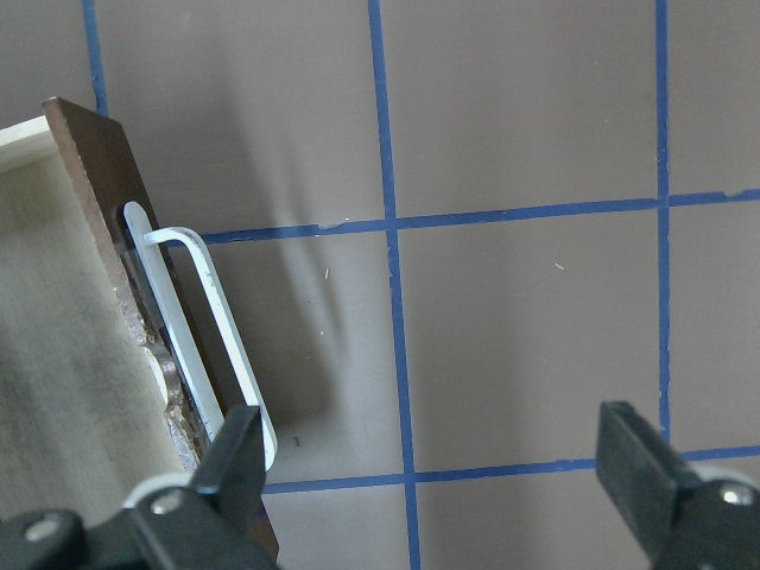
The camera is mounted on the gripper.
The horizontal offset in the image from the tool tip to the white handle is 0.157 m left.
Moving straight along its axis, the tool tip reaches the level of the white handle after 0.172 m.
